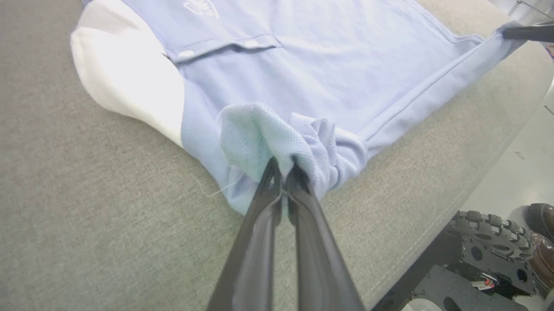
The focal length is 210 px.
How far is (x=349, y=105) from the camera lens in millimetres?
212

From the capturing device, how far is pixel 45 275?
0.119 metres

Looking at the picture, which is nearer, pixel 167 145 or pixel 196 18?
pixel 167 145

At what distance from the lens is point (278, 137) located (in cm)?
9.3

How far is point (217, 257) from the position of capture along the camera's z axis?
14.0cm

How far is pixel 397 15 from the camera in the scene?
1.012ft

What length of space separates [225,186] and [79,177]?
0.340 feet

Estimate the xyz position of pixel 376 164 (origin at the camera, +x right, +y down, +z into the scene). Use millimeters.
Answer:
(93, 15, 193)

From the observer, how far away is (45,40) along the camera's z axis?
0.196 meters

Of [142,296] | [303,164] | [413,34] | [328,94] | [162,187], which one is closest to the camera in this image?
[303,164]

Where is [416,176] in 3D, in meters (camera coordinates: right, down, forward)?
(0.134, 0.028, 0.198)

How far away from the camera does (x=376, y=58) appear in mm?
254

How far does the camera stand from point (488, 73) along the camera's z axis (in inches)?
11.58

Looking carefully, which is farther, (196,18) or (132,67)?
(196,18)

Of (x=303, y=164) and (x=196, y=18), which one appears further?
(x=196, y=18)

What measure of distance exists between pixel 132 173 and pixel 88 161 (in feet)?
0.114

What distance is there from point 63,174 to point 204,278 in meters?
0.125

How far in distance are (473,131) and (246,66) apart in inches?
10.71

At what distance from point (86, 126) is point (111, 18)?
93mm

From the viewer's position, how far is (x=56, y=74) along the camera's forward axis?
17.9 centimetres

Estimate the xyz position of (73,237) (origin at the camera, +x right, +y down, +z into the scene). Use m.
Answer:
(-0.131, 0.059, 0.130)

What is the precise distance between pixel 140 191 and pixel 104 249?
4.1 centimetres

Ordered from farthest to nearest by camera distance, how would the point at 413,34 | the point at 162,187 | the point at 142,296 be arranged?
the point at 413,34
the point at 162,187
the point at 142,296
